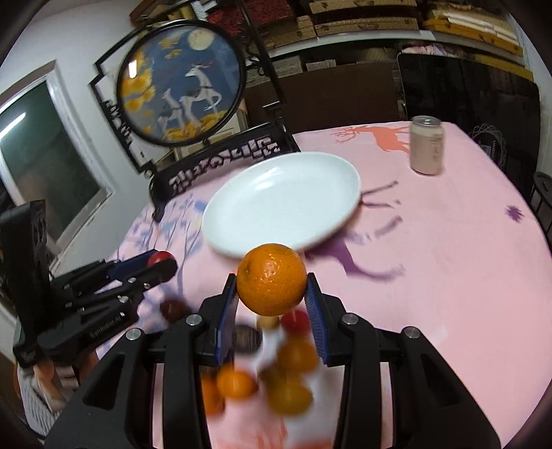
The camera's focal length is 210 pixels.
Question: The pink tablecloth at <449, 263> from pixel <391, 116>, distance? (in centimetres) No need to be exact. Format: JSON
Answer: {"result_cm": 98}

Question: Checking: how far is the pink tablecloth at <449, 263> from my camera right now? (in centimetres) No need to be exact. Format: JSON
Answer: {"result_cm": 17}

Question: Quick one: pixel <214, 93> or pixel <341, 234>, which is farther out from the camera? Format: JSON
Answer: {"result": "pixel <214, 93>"}

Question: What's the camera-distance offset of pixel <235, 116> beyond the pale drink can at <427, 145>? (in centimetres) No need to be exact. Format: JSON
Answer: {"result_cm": 85}

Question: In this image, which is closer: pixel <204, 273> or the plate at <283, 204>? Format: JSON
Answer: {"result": "pixel <204, 273>"}

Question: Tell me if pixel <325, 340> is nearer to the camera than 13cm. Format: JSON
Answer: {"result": true}

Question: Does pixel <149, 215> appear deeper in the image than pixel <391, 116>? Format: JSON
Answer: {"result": false}

